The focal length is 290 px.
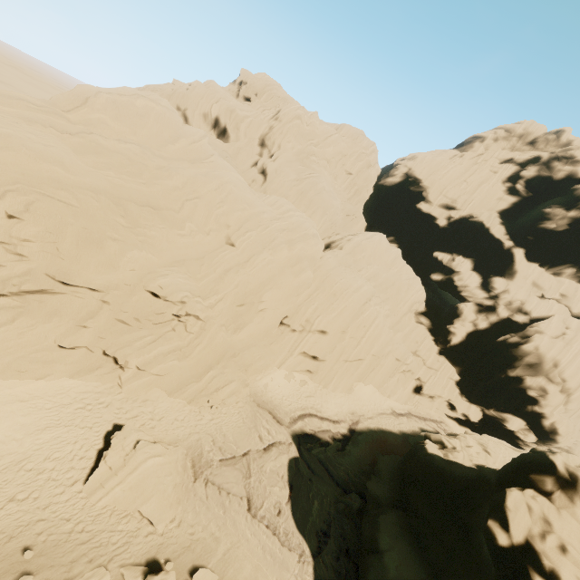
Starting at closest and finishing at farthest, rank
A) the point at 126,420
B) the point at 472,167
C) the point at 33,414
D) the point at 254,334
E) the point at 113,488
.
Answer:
1. the point at 113,488
2. the point at 33,414
3. the point at 126,420
4. the point at 254,334
5. the point at 472,167

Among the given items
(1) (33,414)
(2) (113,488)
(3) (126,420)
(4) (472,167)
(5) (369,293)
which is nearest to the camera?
(2) (113,488)

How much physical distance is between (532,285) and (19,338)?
152 ft

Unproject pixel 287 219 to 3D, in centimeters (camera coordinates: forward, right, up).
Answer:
(2758, -22, 668)

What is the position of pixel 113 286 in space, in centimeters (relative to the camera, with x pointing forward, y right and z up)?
(1719, -1045, 19)

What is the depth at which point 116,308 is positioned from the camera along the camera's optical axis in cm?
1747

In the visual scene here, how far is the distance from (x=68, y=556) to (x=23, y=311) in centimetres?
1149

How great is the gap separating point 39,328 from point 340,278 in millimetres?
22834

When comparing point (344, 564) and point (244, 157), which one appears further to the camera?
point (244, 157)

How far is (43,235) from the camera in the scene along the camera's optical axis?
46.8 ft

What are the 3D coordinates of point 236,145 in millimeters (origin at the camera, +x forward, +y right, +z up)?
(37031, -6885, 18458)

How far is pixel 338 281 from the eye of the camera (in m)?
28.3

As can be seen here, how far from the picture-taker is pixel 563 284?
107 ft

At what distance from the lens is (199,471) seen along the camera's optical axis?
15.9 meters

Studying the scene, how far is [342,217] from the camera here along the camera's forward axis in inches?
1703

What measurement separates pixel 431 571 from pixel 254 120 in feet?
148

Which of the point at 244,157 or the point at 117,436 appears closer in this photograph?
the point at 117,436

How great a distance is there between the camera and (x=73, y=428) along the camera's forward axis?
48.5 feet

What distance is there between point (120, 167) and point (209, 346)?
13.6 m

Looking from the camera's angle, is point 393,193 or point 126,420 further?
point 393,193

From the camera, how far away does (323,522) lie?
16.7 metres

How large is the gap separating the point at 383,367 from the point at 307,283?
14.1m

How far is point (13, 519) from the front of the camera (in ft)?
36.7
